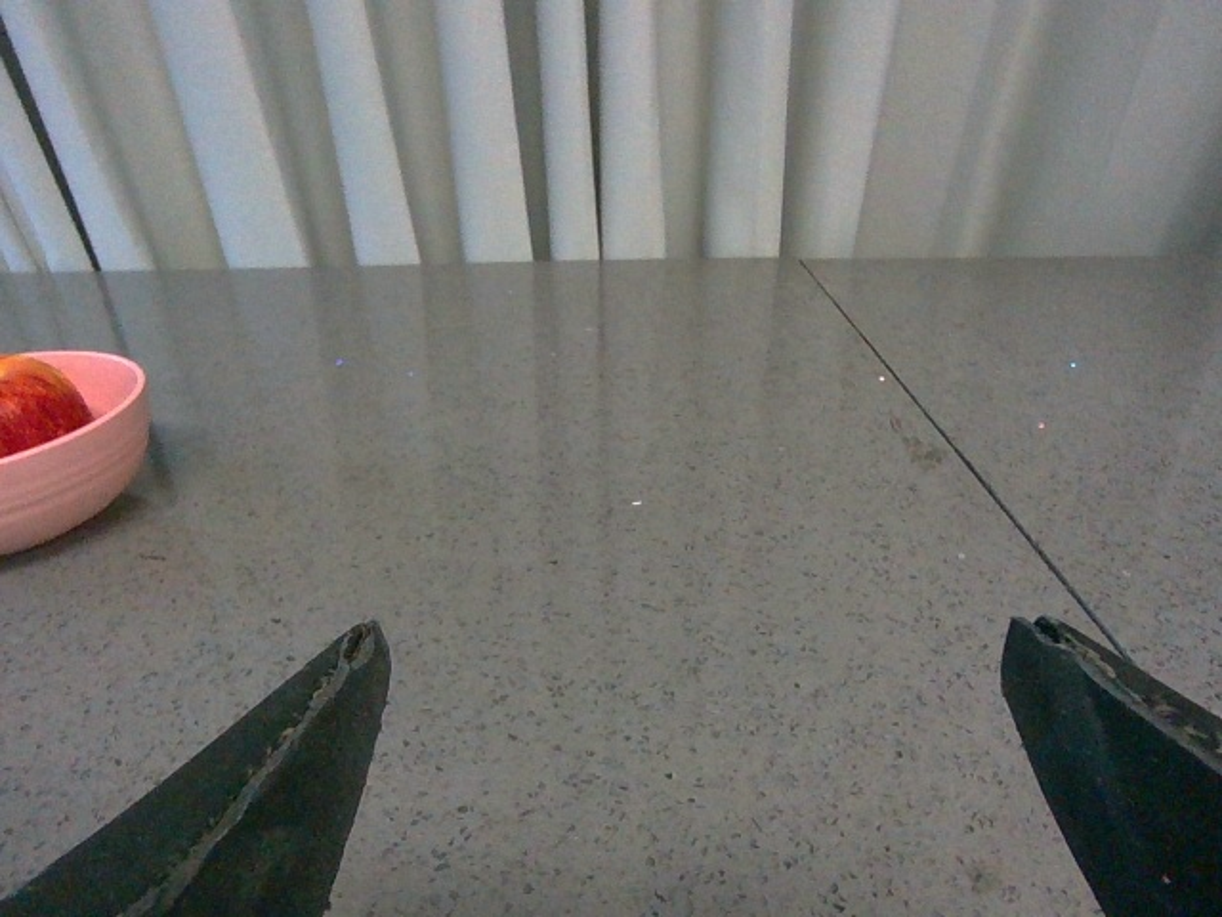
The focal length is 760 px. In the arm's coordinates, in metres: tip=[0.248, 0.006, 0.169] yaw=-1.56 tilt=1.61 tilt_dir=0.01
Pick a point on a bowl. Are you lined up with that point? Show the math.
Bowl: at (58, 478)
Where the gripper would land if it went straight down: below the image
Offset right in the image ~ -0.232 m
Offset up in the image ~ 0.184 m
Image right, in the arm's axes = (cos(yaw), sin(yaw)) = (cos(-1.56), sin(-1.56)) = (0.011, -1.000)
Image up, in the arm's axes = (-sin(yaw), cos(yaw)) = (1.000, 0.011)
Move = offset right * image right + offset up * image up = -0.232 * (0.011, -1.000) + 0.184 * (1.000, 0.011) = (0.181, 0.234) m
Target = tip + move = (0.248, 0.006) + (0.181, 0.234) = (0.429, 0.240) m
Length of the move = sqrt(0.181**2 + 0.234**2) = 0.296 m
Lined up (within 0.02 m)? 0.296 >= 0.02, so no
